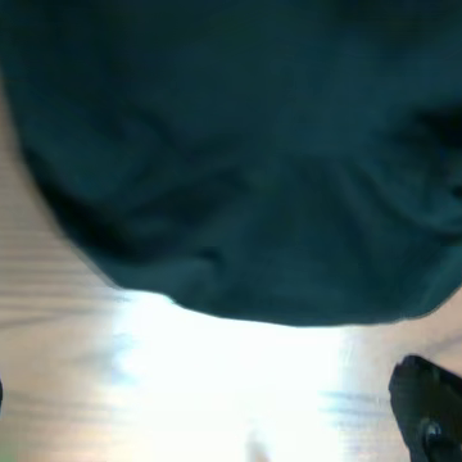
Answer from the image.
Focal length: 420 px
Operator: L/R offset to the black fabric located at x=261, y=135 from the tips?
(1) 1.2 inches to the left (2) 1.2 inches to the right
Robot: (2) 1.2 inches to the right
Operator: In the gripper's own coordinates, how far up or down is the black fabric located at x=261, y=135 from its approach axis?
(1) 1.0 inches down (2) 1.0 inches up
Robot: (2) 1.0 inches up
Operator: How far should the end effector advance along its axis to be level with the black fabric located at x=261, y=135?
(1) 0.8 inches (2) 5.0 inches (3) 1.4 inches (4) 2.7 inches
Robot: (2) 5.0 inches
